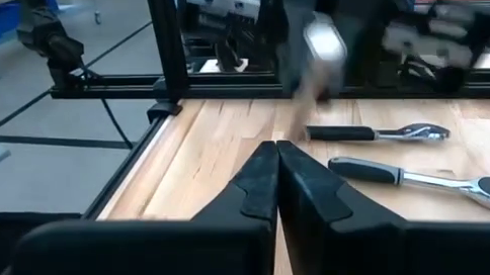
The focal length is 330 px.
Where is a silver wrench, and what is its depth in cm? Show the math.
Position in the image: (416, 131)
Opposite edges: (308, 132), (450, 132)
Apparent size = 450 - 308 = 142 px
True size: about 18.5 cm
Depth = focal length * true size / apparent size = 330 * 18.5 / 142 = 43.0 cm
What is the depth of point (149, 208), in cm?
38.0
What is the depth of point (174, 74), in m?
0.594
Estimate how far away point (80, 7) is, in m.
4.434
